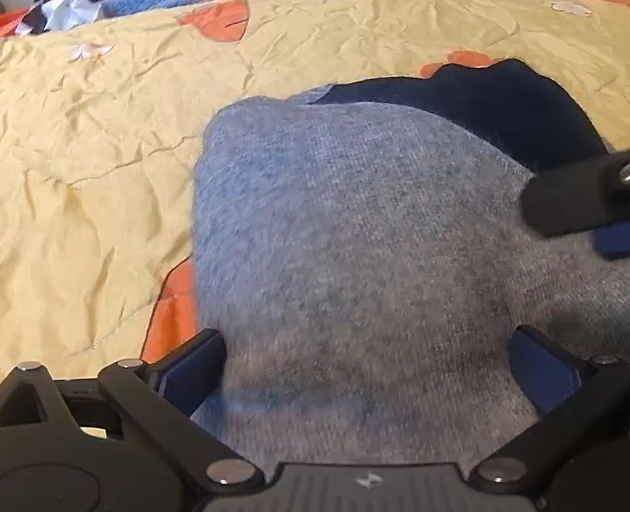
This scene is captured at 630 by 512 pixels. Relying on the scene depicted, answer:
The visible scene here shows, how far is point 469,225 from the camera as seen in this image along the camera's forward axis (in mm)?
153

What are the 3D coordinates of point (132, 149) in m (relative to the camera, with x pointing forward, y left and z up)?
(0.300, 0.129, 0.071)

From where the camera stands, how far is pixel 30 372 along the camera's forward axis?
0.292ft

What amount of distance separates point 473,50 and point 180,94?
26.1cm

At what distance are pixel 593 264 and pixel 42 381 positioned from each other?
169mm

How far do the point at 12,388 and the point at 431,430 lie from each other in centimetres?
10.6

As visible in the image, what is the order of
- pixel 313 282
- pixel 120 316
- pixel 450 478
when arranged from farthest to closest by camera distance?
1. pixel 120 316
2. pixel 313 282
3. pixel 450 478

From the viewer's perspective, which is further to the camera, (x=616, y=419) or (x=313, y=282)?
(x=313, y=282)

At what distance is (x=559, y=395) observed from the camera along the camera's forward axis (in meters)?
0.098

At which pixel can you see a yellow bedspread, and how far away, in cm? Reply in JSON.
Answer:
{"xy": [65, 109], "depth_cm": 36.3}

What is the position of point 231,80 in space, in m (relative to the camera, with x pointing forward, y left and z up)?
(0.368, 0.073, 0.147)

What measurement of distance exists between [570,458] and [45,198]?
309 millimetres

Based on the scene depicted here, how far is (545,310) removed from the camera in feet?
0.446

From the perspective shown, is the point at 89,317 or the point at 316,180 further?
the point at 89,317

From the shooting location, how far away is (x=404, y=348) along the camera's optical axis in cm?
12.7

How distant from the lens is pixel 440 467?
0.062m

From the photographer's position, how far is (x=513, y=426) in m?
0.117

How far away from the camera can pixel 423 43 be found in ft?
1.284
